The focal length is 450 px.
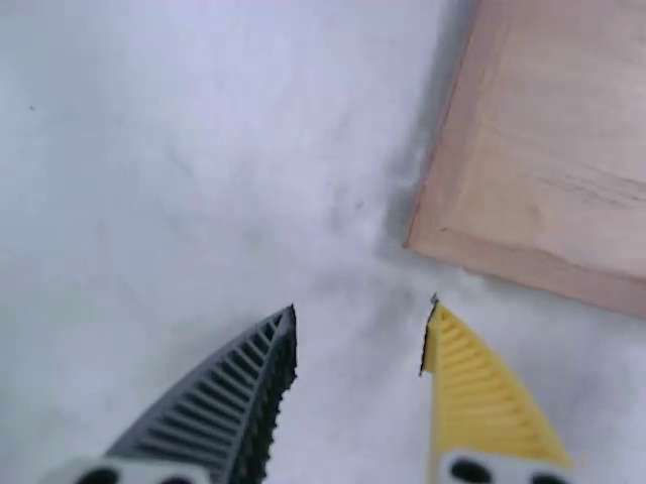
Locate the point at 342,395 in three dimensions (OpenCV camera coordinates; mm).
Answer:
(6, 45, 135)

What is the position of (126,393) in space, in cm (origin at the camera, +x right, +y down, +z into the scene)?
(-5.9, 4.5, 13.7)

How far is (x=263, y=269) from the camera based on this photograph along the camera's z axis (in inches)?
5.21

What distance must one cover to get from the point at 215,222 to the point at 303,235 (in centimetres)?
2.6

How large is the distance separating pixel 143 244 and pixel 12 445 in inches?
3.02

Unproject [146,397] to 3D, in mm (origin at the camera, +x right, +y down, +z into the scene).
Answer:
(-53, 47, 137)

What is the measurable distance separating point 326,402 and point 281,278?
3.9 centimetres

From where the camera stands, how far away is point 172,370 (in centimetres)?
13.6

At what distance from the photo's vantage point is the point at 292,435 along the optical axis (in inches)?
5.36

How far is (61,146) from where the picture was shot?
5.17 inches

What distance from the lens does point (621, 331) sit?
130mm

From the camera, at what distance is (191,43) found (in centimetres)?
12.7

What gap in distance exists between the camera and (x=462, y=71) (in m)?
0.122

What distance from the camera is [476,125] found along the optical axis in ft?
0.407

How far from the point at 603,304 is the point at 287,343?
0.291ft

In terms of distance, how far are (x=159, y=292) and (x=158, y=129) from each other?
0.047 metres

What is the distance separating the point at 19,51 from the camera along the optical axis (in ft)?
0.425

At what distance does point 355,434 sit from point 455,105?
0.098 metres
